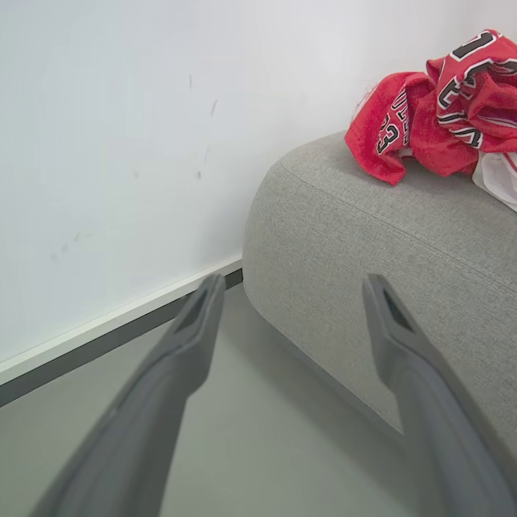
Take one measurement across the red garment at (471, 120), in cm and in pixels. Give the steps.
Actual size ~ 12.5 cm
Opposite edges: (470, 173), (474, 37)
Size in pixels = sqrt((474 - 470)**2 + (173 - 37)**2) = 136 px
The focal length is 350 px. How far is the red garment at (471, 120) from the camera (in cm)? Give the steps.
Depth = focal length * actual size / size in pixels = 350 * 12.5 / 136 = 32.2 cm
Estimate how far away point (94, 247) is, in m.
0.460
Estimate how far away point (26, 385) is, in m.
0.475
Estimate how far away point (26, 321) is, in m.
0.441
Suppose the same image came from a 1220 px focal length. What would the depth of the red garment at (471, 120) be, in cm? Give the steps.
Depth = focal length * actual size / size in pixels = 1220 * 12.5 / 136 = 112.1 cm
